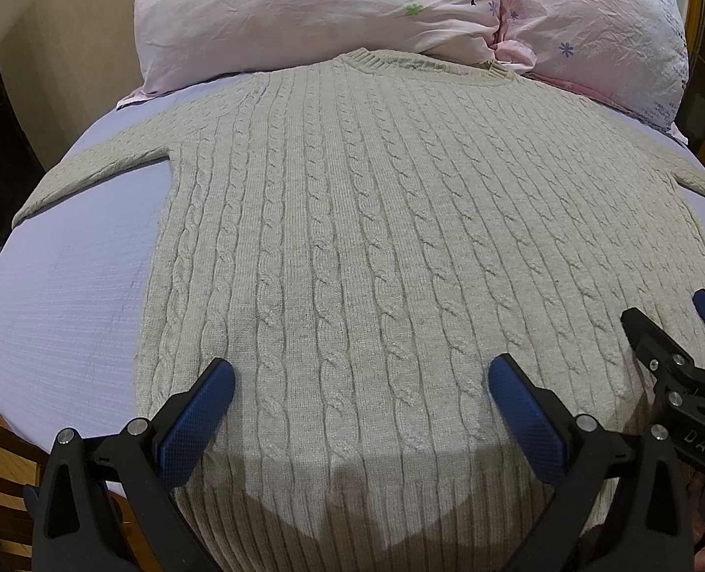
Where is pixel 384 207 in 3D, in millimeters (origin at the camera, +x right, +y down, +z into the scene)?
(16, -39, 151)

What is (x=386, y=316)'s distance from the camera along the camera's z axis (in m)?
0.118

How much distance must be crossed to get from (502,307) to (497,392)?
0.039 m

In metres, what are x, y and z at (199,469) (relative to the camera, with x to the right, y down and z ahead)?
(-0.056, 0.066, 0.086)

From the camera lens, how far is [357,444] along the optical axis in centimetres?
9.3

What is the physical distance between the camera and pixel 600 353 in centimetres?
10.4

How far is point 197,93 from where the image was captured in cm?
27.3

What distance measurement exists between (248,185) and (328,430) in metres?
0.136

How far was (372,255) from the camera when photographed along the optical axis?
0.134 m

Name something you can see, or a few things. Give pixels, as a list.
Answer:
- lavender bed sheet (66,298)
- beige cable-knit sweater (363,248)

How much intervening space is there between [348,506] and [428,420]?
0.135 feet

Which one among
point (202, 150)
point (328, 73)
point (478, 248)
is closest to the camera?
point (478, 248)

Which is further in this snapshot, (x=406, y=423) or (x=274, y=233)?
(x=274, y=233)

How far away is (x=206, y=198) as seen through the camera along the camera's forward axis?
15.5 cm

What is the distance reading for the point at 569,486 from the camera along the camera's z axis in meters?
0.041

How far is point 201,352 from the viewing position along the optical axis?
109mm

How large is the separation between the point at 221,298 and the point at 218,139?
5.64 inches

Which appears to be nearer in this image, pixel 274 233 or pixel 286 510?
pixel 286 510
